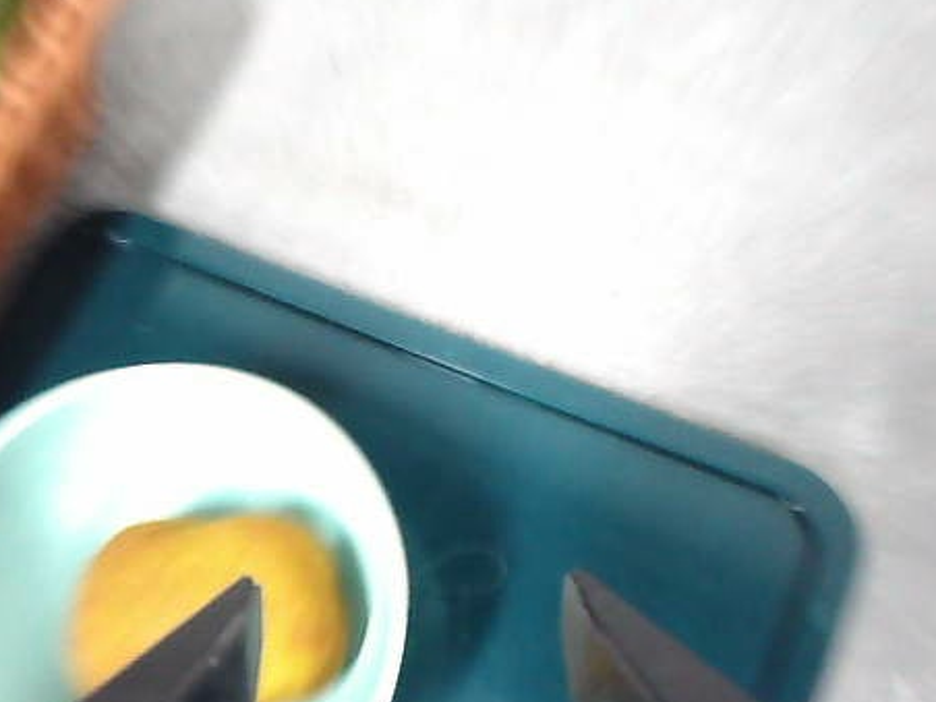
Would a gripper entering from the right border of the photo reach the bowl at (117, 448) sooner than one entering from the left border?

No.

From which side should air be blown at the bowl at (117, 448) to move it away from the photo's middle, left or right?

Right.

